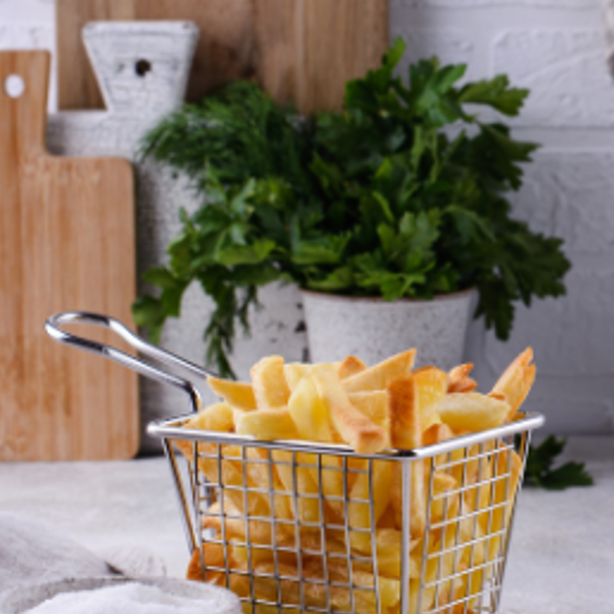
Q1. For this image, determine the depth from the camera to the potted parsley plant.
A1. 1068 mm.

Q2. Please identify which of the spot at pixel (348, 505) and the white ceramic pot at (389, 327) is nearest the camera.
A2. The spot at pixel (348, 505).

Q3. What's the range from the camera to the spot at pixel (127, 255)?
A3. 1099 mm.

